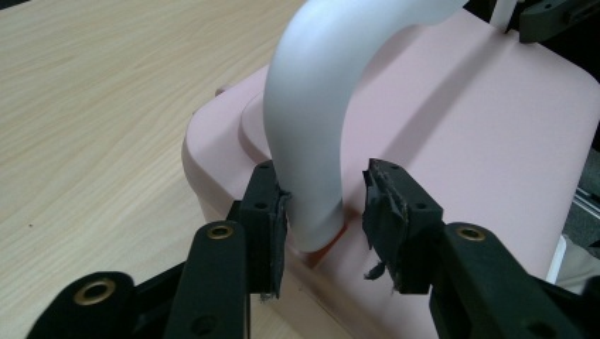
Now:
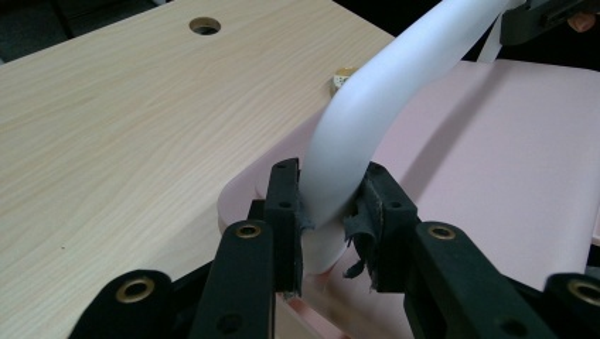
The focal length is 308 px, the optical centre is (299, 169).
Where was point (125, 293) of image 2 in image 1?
on the gripper
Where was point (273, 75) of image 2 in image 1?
[278, 36]
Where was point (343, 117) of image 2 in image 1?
moved
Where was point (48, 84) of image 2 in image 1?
[20, 42]
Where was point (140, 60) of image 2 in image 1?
[127, 18]
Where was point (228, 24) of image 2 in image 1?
out of view
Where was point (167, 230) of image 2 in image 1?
[155, 206]
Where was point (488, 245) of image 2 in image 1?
out of view
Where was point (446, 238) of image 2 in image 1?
on the gripper
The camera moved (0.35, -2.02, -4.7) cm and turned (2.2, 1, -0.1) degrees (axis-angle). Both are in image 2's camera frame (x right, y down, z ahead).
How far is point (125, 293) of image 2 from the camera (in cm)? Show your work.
Match in image 1: it moves with the camera, so can't triangulate
Depth ≈ 6.0 cm
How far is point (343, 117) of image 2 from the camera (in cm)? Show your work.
Match in image 1: it moved, so can't triangulate
Depth ≈ 8.4 cm
